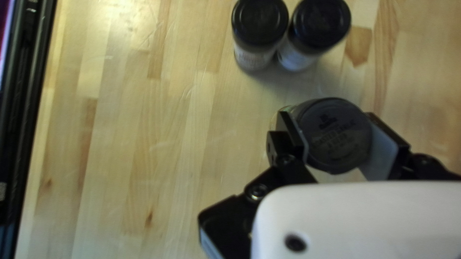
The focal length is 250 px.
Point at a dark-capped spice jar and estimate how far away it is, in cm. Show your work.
Location: (333, 132)
Edges: (323, 98), (348, 170)
Size in the image = sqrt((348 - 323)^2 + (170 - 98)^2) = 76 px
Physical size: about 4.3 cm
Depth = focal length * physical size / size in the image = 250 * 4.3 / 76 = 14.1 cm
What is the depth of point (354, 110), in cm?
14.2
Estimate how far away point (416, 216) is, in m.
0.075
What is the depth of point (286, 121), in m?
0.158
